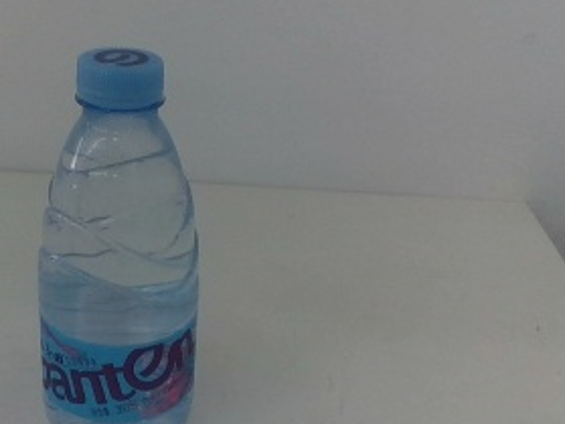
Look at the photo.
Query: Please identify which of point (213, 354) and point (300, 130) is nearest the camera.
a) point (300, 130)
b) point (213, 354)
Result: b
Query: How far does the camera sit from point (144, 122)?
a) 15.0 cm
b) 32.6 cm
Result: b
Query: Point (51, 49) or point (144, 212): which one is farther away from the camera?
a) point (144, 212)
b) point (51, 49)
Result: b
Query: From the camera, how far is point (489, 400)?
a) 27.9 cm
b) 17.3 cm
c) 44.9 cm
Result: c
Query: In this picture, how far from the camera is point (128, 289)?
a) 34.0 cm
b) 64.0 cm
Result: a
Query: If you stretched a string from point (51, 49) straight to point (300, 130), how long would it be?
a) 17.7 cm
b) 36.4 cm
Result: a
